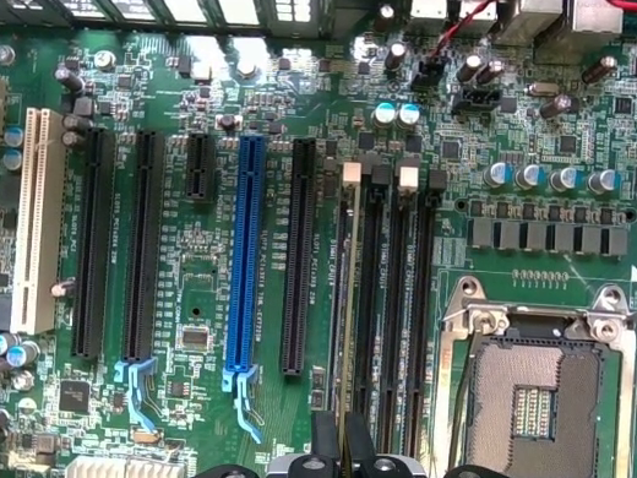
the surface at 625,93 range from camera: 20 centimeters
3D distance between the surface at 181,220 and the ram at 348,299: 7 centimeters
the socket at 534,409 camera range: 19 centimeters
